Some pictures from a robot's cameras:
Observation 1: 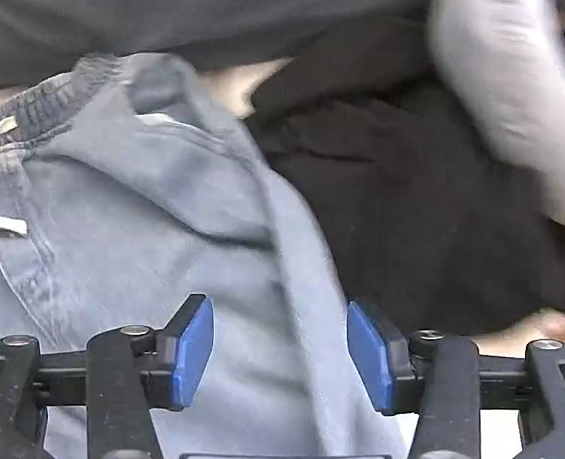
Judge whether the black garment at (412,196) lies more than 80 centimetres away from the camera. no
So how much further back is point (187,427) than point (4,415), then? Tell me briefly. Estimated 28.4 centimetres.
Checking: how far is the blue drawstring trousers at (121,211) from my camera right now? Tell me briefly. Its depth is about 39.3 centimetres.
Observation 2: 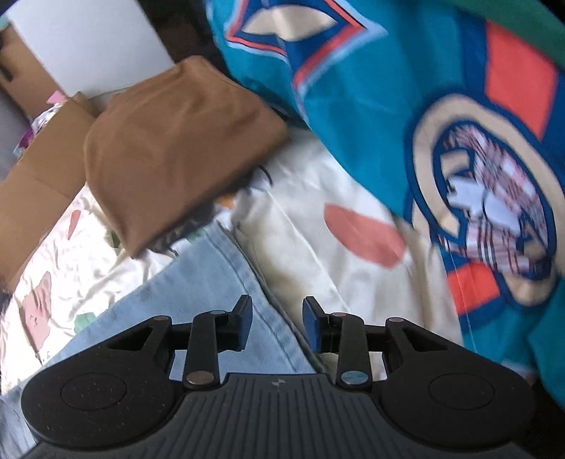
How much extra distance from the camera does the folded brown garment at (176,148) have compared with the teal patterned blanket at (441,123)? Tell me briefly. The folded brown garment at (176,148) is 13.6 centimetres farther back.
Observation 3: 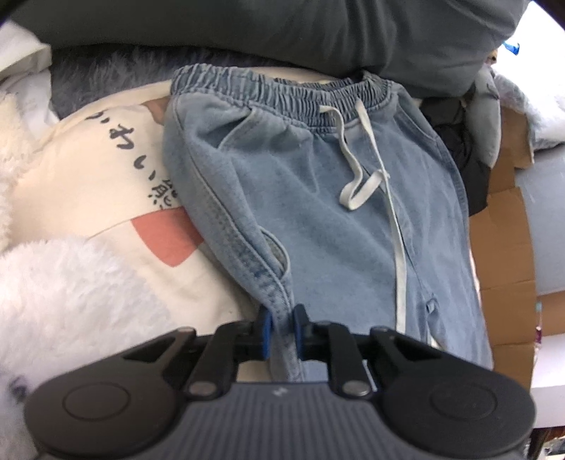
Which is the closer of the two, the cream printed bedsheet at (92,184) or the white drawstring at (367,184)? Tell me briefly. The nearer one is the cream printed bedsheet.
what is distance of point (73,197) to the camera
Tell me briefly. Somewhere near 11.1 centimetres.
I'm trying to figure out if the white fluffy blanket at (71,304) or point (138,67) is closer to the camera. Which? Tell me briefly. The white fluffy blanket at (71,304) is nearer the lens.
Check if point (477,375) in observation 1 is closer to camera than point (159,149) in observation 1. yes
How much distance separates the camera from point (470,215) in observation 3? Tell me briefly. That's 42.9 centimetres.
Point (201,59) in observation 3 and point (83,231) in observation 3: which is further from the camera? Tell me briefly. That's point (201,59) in observation 3.
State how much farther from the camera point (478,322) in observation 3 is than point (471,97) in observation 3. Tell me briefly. 14.0 centimetres behind.
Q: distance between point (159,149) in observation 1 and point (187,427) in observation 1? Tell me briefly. I get 20.2 centimetres.
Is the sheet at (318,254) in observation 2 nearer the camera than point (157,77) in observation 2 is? yes
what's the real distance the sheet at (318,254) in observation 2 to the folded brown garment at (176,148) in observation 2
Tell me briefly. My estimate is 21.5 centimetres.
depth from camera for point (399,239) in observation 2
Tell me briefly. Around 23.1 centimetres.
